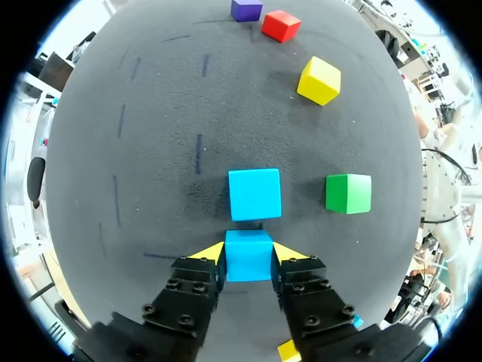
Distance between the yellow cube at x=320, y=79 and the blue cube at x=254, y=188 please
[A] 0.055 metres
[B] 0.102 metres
B
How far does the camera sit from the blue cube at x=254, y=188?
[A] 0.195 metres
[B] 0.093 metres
B
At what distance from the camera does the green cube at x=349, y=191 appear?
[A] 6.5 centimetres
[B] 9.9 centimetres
B
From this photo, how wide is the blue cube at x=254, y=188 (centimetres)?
3.0 centimetres
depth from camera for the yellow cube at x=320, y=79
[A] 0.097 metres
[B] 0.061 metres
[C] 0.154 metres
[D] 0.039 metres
A
